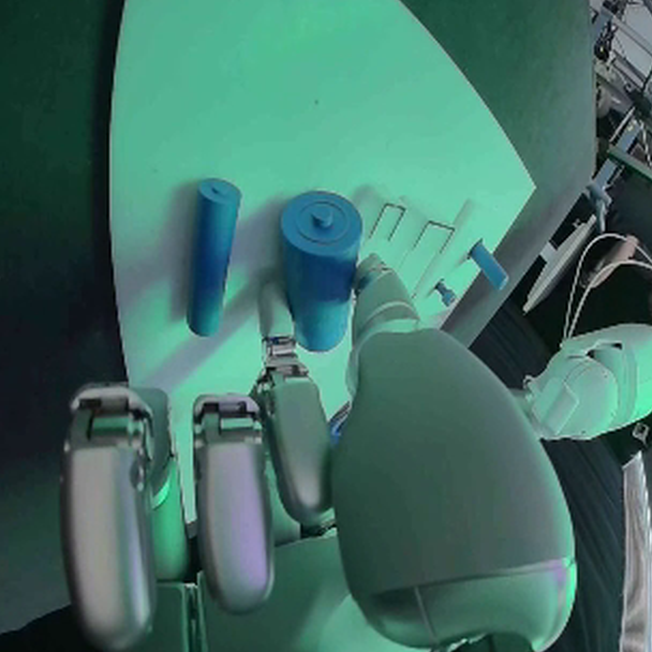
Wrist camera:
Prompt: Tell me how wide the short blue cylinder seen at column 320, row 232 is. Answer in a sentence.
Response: Edge to edge, the short blue cylinder seen at column 320, row 232 spans 2.9 cm.

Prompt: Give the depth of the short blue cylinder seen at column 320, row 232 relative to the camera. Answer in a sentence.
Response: The distance from the camera to the short blue cylinder seen at column 320, row 232 comes out to 10.5 cm.

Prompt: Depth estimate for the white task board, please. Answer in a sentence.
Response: The distance between the lens and the white task board is 6.4 cm.

